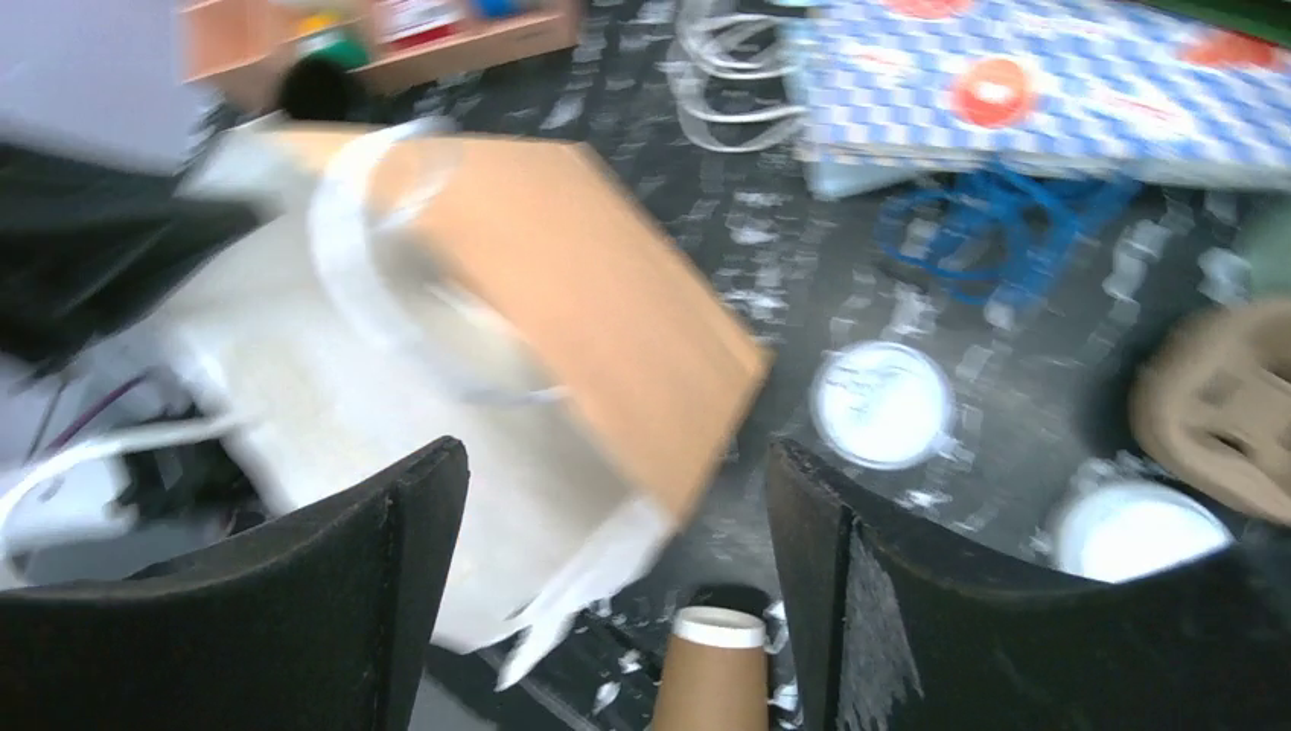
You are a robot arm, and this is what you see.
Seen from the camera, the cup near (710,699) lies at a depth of 43.0 centimetres.
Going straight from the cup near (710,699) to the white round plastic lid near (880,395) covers 23.4 centimetres.
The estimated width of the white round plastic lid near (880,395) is 9.3 centimetres.
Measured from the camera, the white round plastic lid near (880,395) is 45.9 centimetres away.
